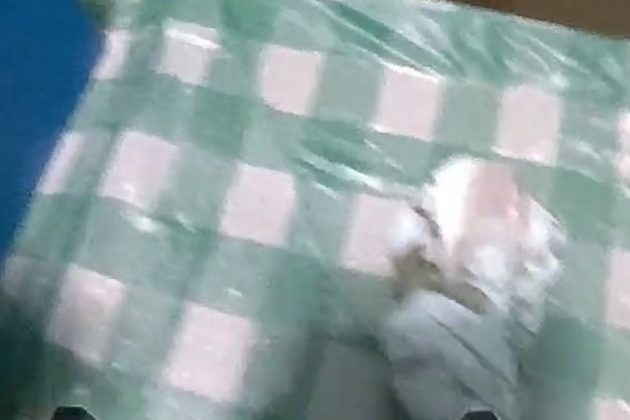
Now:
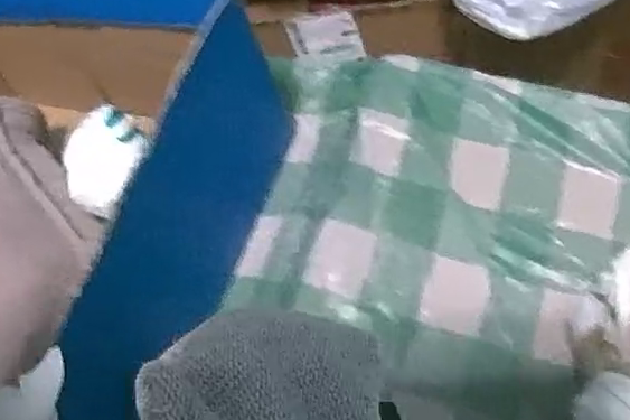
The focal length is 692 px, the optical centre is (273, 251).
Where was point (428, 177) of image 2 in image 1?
[235, 85]
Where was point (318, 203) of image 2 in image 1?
[121, 117]
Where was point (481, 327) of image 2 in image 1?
[286, 235]
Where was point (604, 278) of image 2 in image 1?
[426, 191]
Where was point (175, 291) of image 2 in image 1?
out of view
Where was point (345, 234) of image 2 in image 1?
[144, 146]
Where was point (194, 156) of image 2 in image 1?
out of view
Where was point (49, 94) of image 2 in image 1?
out of view
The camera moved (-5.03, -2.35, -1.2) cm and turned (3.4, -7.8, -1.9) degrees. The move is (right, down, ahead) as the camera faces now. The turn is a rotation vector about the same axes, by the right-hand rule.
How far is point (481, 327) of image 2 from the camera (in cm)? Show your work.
Match in image 1: (286, 235)
Lens distortion: too large to triangulate
Depth by eye ~ 31.2 cm
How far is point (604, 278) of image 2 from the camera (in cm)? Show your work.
Match in image 1: (426, 191)
Lens distortion: too large to triangulate
Depth by eye ~ 30.6 cm
